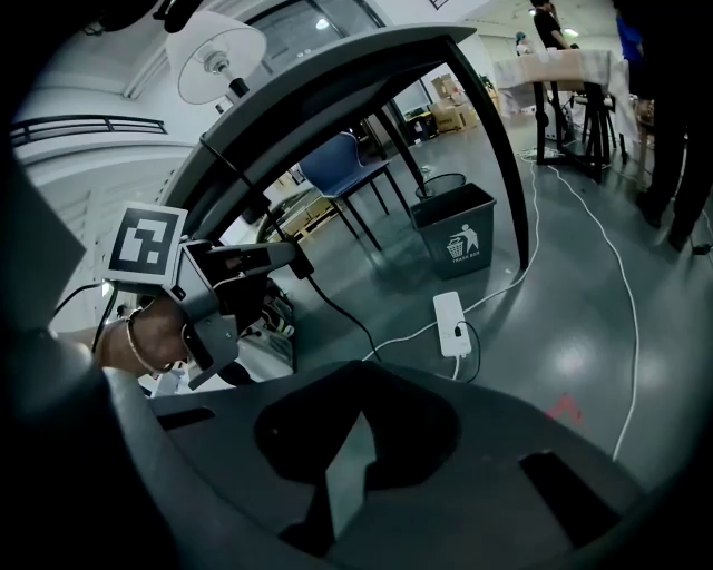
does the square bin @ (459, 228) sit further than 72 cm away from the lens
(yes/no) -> No.
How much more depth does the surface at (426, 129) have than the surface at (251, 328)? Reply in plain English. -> By about 185 cm.
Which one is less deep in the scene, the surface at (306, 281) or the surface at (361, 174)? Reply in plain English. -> The surface at (361, 174) is nearer.
